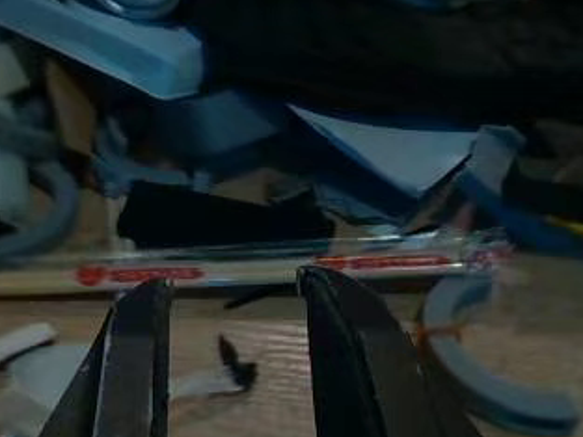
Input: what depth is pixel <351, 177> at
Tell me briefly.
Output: Around 33.3 centimeters.
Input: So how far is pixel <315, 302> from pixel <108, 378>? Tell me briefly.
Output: Approximately 3.2 centimeters.
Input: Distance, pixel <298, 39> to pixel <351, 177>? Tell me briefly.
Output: ~6.4 centimeters
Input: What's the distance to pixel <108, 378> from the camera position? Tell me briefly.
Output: It's roughly 8.1 centimeters from the lens.
